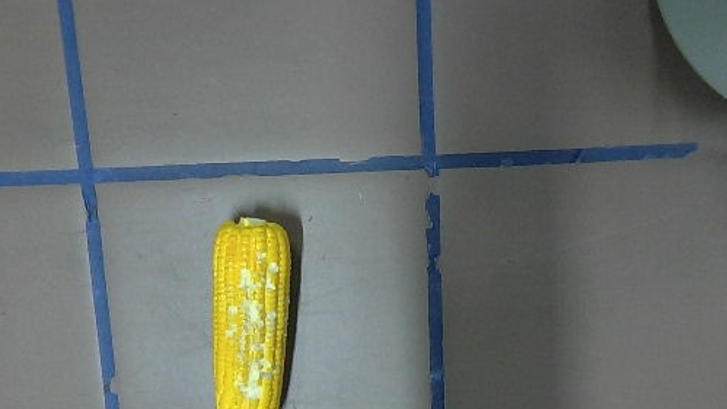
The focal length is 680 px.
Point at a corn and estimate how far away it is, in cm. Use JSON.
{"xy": [252, 246], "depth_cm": 43.8}
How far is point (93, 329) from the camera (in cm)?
49.2
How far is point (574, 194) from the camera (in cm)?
47.5
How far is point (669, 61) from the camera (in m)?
0.459
